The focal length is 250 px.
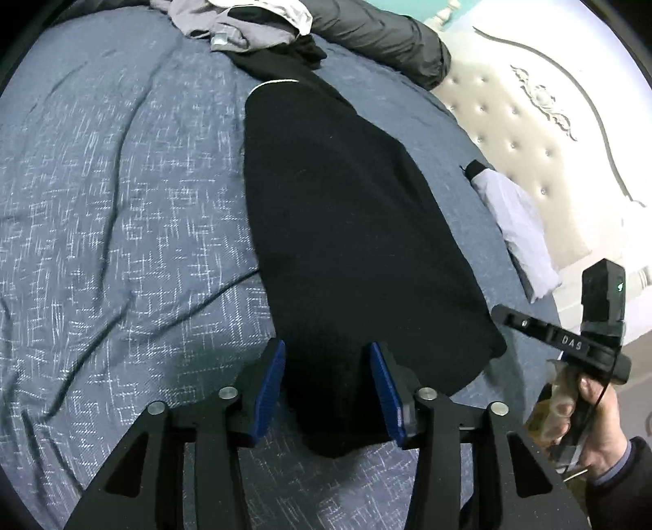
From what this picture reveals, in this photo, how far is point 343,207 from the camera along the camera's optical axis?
0.656 ft

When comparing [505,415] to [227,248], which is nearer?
[505,415]

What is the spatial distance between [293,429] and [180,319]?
0.334ft

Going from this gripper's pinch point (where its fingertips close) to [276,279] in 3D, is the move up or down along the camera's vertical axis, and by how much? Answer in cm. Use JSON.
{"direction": "up", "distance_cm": 3.3}

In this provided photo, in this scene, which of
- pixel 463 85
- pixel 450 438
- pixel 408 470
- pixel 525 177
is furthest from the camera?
pixel 463 85

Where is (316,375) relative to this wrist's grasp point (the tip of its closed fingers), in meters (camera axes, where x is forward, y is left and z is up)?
(0.013, 0.006, -0.023)

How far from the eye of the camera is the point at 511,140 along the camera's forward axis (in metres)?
0.622

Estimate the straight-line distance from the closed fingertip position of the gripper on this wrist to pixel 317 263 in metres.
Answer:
0.063

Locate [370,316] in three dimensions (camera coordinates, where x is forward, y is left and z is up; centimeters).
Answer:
(16.8, -2.9, -2.6)

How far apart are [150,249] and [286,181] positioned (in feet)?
0.387

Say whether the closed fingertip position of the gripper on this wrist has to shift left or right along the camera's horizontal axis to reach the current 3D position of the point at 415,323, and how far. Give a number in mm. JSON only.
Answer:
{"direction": "right", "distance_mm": 66}

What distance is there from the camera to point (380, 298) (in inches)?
7.00

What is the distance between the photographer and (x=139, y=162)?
0.152 meters

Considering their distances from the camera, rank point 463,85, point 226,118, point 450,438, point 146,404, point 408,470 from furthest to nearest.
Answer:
point 463,85
point 226,118
point 408,470
point 146,404
point 450,438

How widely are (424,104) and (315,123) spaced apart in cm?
75.8

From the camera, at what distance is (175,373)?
127 mm

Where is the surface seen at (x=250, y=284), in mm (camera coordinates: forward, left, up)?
(180, 57, -5)

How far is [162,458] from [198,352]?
0.104m

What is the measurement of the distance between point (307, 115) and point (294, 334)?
21.0 cm

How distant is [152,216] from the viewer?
152 mm

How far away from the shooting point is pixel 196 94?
210 mm

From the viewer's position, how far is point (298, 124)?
0.691 ft

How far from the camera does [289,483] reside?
0.121m

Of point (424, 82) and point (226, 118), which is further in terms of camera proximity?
point (424, 82)

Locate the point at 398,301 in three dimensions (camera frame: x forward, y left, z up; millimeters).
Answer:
(183, -52, -18)

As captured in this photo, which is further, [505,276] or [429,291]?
[505,276]

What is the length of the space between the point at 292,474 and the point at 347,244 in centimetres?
16.7
